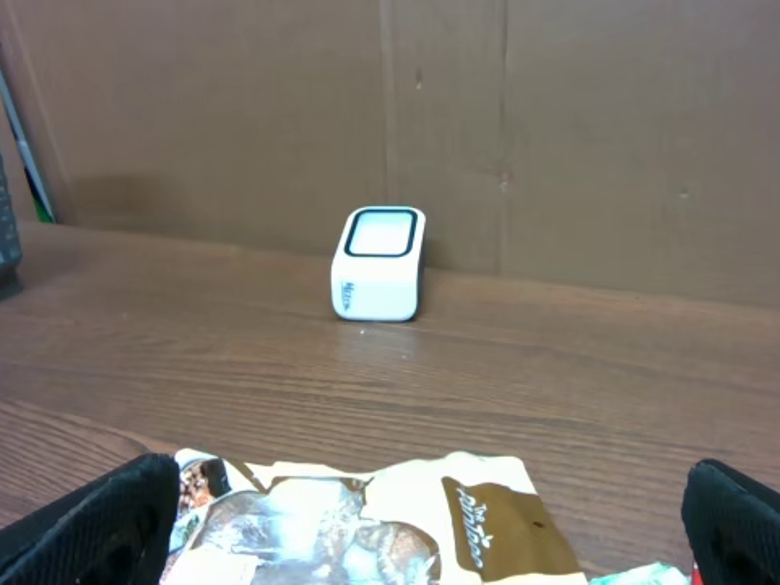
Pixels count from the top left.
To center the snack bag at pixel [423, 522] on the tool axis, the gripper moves 0.7 centimeters to the left and 15.8 centimeters down.
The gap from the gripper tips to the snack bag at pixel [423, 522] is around 20.6 centimeters.
